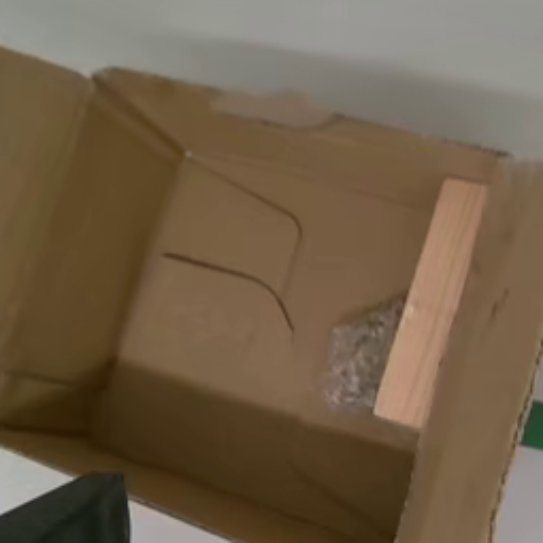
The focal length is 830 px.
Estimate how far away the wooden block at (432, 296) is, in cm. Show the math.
Physical size ≈ 12.6 cm
Opposite edges: (397, 423), (465, 181)
Size in the image = sqrt((465 - 397)^2 + (423 - 181)^2) = 251 px
Distance = focal length * physical size / size in the image = 830 * 12.6 / 251 = 41.7 cm
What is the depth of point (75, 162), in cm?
44.0
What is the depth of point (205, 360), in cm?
50.6
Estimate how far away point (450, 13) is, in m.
0.50
